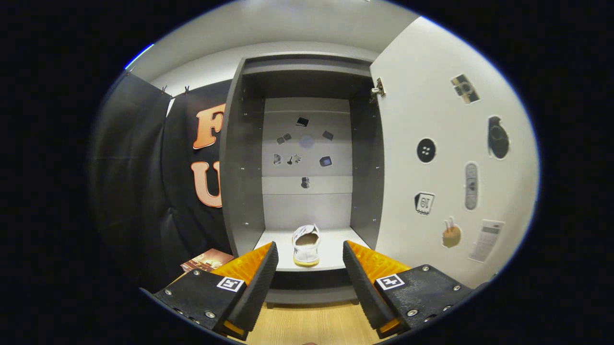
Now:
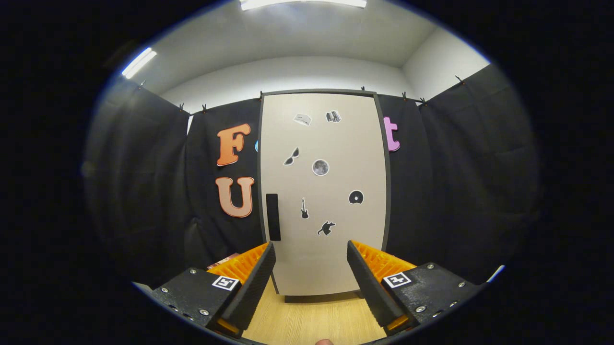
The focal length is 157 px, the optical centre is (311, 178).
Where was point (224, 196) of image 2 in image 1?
[200, 183]
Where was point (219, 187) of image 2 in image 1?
[195, 172]
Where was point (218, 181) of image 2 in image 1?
[193, 166]
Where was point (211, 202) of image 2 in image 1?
[187, 190]
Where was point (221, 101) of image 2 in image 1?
[204, 82]
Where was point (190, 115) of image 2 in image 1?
[171, 97]
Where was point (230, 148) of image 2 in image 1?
[209, 129]
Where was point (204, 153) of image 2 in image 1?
[182, 136]
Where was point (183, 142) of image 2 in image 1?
[162, 124]
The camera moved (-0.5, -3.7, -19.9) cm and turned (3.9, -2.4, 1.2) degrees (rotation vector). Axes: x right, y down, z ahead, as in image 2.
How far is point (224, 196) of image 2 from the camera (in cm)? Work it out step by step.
Same point in image 1: (200, 183)
Lens distortion: too large to triangulate
Estimated depth ≈ 94.9 cm
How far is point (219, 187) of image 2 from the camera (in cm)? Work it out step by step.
Same point in image 1: (195, 172)
Lens distortion: too large to triangulate
Estimated depth ≈ 95.0 cm
